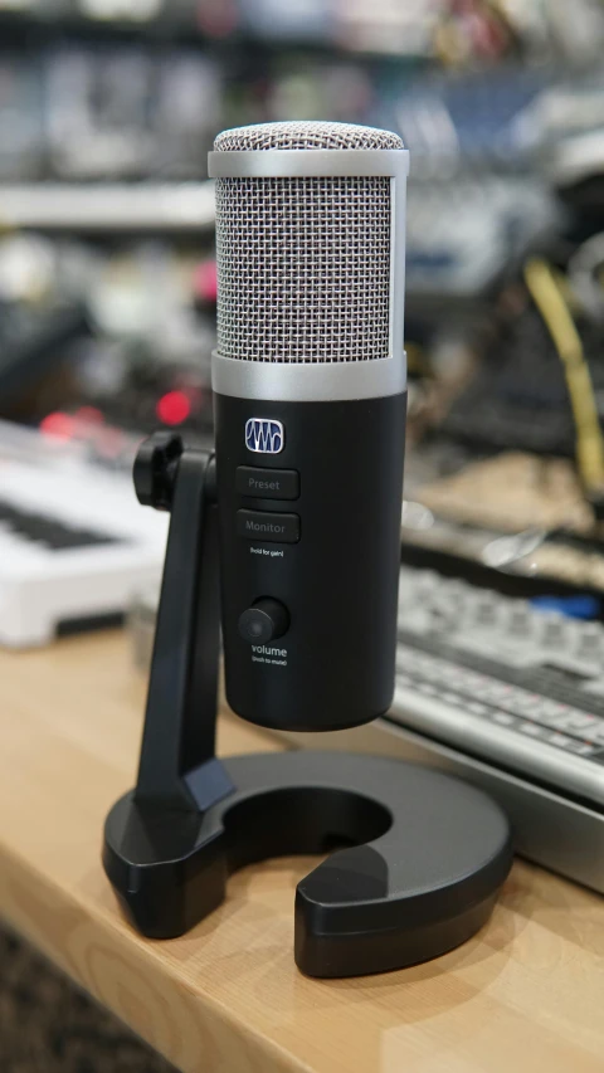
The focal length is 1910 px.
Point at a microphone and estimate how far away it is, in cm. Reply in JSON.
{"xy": [310, 419], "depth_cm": 50.4}
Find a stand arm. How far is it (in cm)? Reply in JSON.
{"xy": [184, 634], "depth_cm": 56.5}
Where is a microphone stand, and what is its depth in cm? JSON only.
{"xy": [281, 799], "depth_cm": 58.2}
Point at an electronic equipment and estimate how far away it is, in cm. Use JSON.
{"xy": [298, 581], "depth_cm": 51.7}
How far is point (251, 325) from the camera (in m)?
0.504
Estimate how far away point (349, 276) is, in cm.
49.5
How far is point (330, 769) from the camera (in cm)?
59.4
